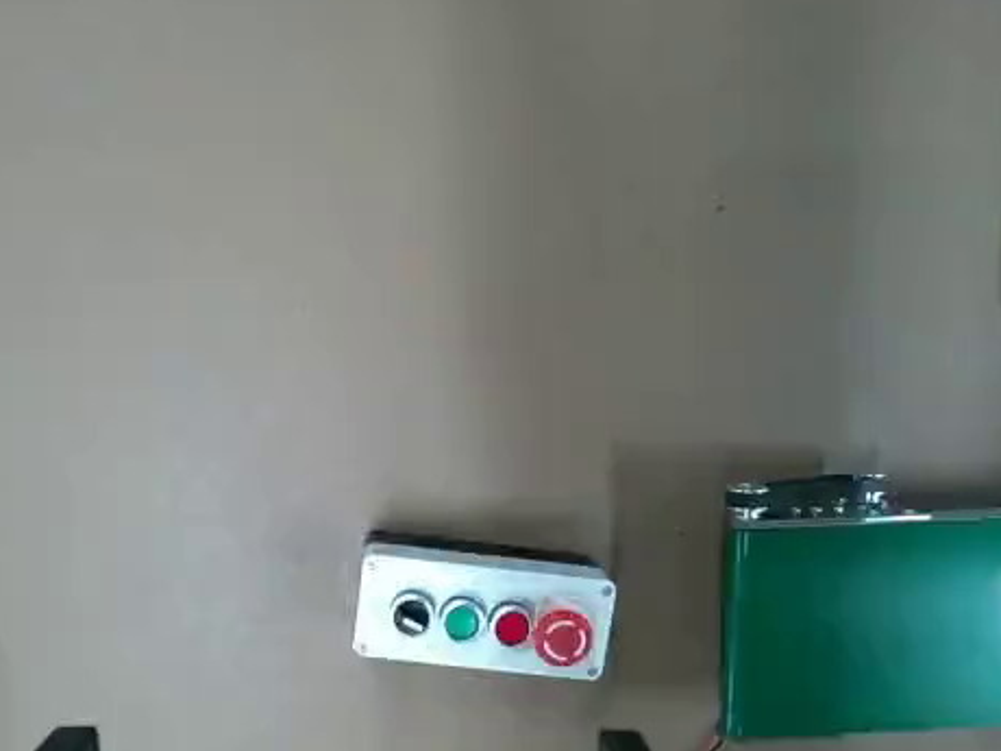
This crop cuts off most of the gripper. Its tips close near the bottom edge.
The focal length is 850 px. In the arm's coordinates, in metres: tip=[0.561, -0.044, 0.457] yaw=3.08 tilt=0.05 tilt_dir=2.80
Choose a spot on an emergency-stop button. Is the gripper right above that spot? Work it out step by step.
Emergency-stop button: pixel (562, 636)
Going straight down, the gripper lands at: (369, 450)
Gap right in the picture ~ 0.124 m
Gap up in the picture ~ -0.113 m
Picture right, in the arm's axes = (cos(yaw), sin(yaw)) = (cos(3.08), sin(3.08)) = (-0.998, 0.062)
Picture up, in the arm's axes = (-sin(yaw), cos(yaw)) = (-0.062, -0.998)
Move = gap right * picture right + gap up * picture up = 0.124 * (-0.998, 0.062) + (-0.113) * (-0.062, -0.998) = (-0.117, 0.120) m
New position = tip + move = (0.561, -0.044) + (-0.117, 0.120) = (0.444, 0.076) m
Distance to move = sqrt((-0.117)**2 + 0.120**2) = 0.168 m
Lined up (within 0.02 m)? 0.168 >= 0.02, so no
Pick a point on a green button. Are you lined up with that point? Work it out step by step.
Green button: pixel (462, 621)
Going straight down, the gripper lands at: (369, 450)
Gap right in the picture ~ 0.060 m
Gap up in the picture ~ -0.105 m
Picture right, in the arm's axes = (cos(yaw), sin(yaw)) = (cos(3.08), sin(3.08)) = (-0.998, 0.062)
Picture up, in the arm's axes = (-sin(yaw), cos(yaw)) = (-0.062, -0.998)
Move = gap right * picture right + gap up * picture up = 0.060 * (-0.998, 0.062) + (-0.105) * (-0.062, -0.998) = (-0.053, 0.109) m
New position = tip + move = (0.561, -0.044) + (-0.053, 0.109) = (0.508, 0.065) m
Distance to move = sqrt((-0.053)**2 + 0.109**2) = 0.121 m
Lined up (within 0.02 m)? 0.121 >= 0.02, so no
